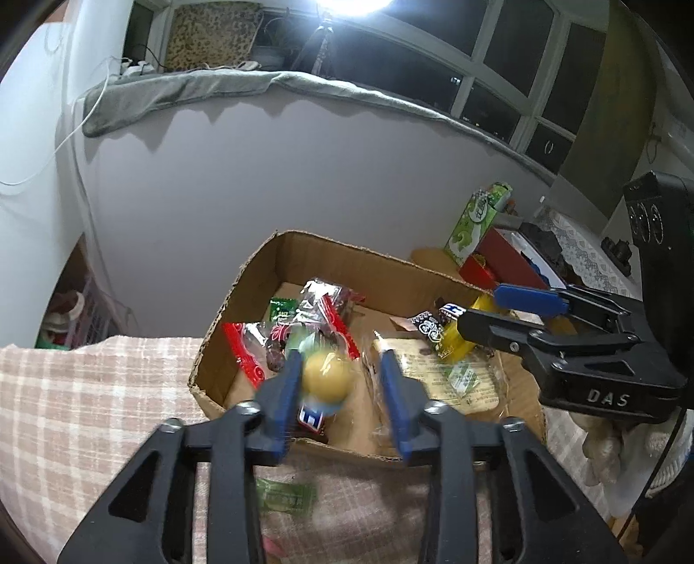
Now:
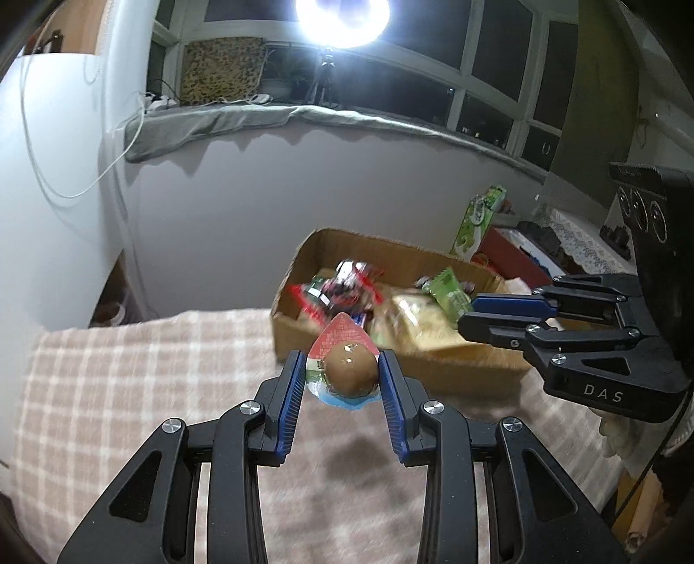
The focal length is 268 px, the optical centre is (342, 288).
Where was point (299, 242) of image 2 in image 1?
[274, 229]
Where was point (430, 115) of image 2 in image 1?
[432, 100]
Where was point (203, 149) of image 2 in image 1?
[168, 121]
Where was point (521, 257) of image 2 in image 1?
[521, 262]
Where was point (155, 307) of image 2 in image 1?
[120, 298]
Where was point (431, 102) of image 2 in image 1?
[437, 87]
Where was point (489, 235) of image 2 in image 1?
[488, 236]
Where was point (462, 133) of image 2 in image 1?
[466, 122]
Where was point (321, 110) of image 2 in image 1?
[309, 78]
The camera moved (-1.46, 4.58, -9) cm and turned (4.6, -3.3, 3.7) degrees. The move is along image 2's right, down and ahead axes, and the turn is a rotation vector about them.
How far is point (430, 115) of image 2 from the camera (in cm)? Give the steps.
In image 1: (432, 100)
Lens distortion: too large to triangulate
Depth ≈ 131.3 cm
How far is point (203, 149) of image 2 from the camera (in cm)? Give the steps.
In image 1: (168, 121)
Lens distortion: too large to triangulate
Depth ≈ 48.5 cm
